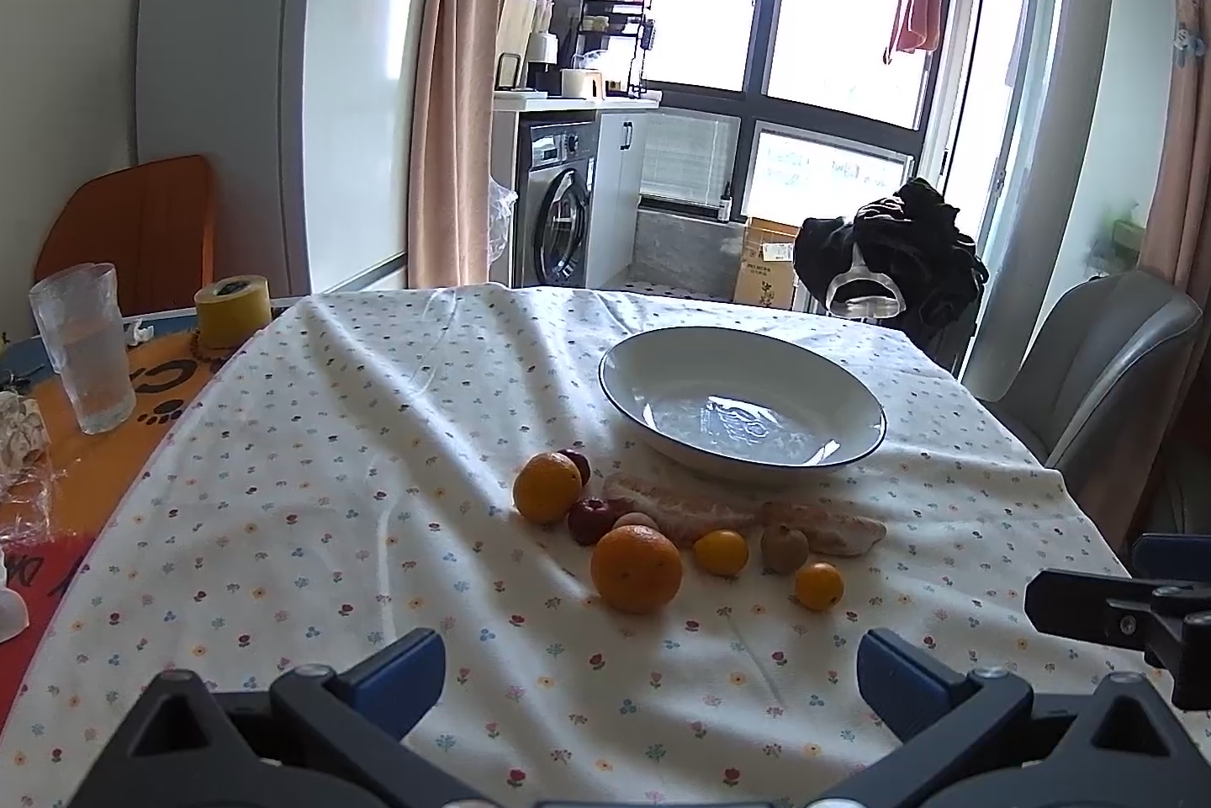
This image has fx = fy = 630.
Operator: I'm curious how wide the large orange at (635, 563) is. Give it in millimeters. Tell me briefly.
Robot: Approximately 43 mm.
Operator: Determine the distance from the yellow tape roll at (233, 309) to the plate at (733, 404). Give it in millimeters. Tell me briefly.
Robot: ~473 mm
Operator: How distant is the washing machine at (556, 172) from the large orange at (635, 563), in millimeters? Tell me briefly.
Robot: 1860 mm
